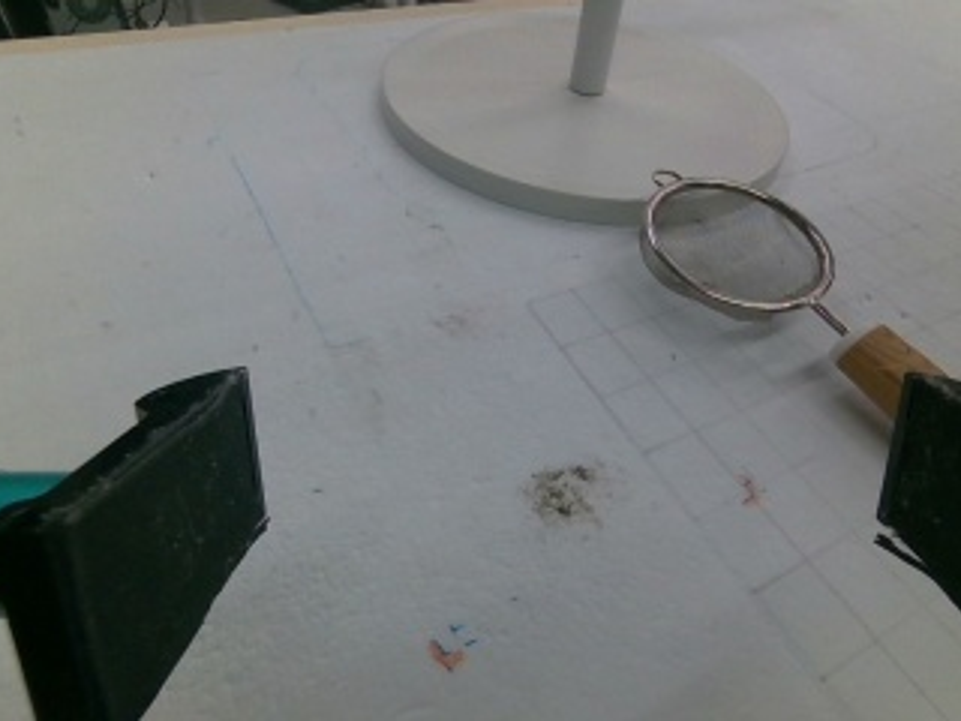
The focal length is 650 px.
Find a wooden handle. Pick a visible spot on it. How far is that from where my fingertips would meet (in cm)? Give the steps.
Where the fingertips would meet: pixel (560, 403), depth ≈ 11.4 cm
Wooden handle: pixel (881, 355), depth ≈ 20.1 cm
Ahead = object depth − fingertip depth = 20.1 − 11.4 = 8.7 cm
Right of the fingertips ≈ 10.7 cm
Down from the fingertips ≈ -0.9 cm
Total distance = √(ahead² + right² + down²) = √(8.7² + 10.7² + (-0.9)²) = 13.8 cm
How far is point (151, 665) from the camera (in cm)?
6.4
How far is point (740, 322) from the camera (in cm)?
24.1
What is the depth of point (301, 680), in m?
0.144
